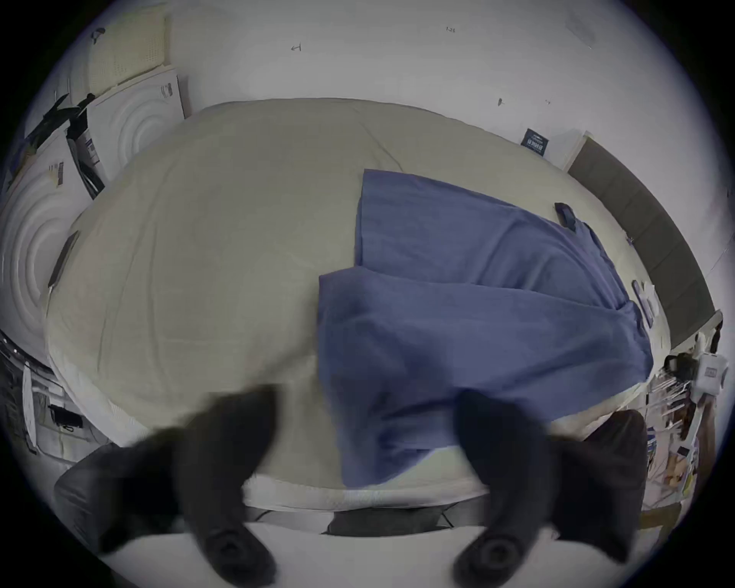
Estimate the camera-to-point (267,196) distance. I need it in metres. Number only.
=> 0.239
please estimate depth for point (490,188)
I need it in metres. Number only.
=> 0.337
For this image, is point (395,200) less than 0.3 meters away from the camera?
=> Yes.
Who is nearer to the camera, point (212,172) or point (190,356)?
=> point (190,356)
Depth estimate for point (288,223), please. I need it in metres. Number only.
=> 0.218
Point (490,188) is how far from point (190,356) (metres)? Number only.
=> 0.499
